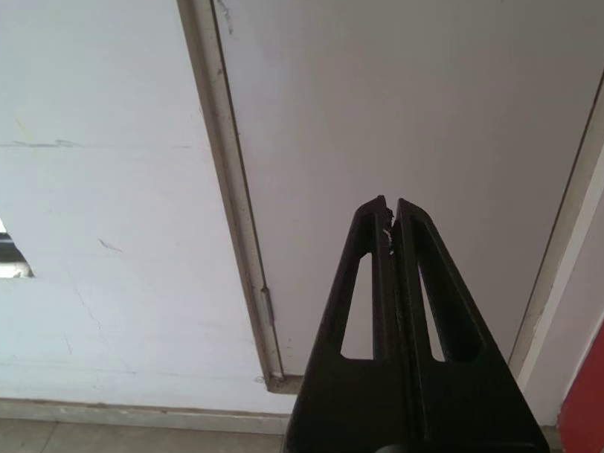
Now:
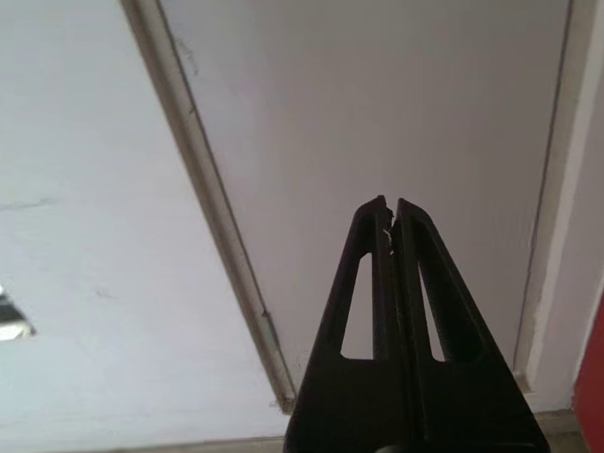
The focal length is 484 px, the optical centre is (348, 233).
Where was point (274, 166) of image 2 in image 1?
[296, 139]
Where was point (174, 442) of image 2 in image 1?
[156, 404]
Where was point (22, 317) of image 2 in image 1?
[21, 259]
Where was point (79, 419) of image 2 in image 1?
[65, 367]
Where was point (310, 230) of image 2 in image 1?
[322, 210]
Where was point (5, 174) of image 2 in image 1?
[23, 110]
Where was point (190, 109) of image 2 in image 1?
[219, 70]
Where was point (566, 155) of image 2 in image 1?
[593, 170]
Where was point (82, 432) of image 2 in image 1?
[66, 381]
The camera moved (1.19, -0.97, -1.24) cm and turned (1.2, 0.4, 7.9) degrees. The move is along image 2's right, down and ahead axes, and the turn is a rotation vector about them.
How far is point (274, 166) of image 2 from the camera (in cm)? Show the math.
Same point in image 1: (296, 139)
Lens distortion: small
With the camera's turn undone = (296, 139) rotated by (-1.2, -0.4, -7.9) degrees = (281, 158)
Disparity in y = 158 - 166 = -8 px, too small to triangulate
Depth: about 71.1 cm
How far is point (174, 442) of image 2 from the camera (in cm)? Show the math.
Same point in image 1: (156, 404)
Lens distortion: small
With the camera's turn undone = (156, 404) rotated by (-1.2, -0.4, -7.9) degrees = (177, 441)
Disparity in x = 177 - 174 = 3 px, too small to triangulate
Depth: about 115.9 cm
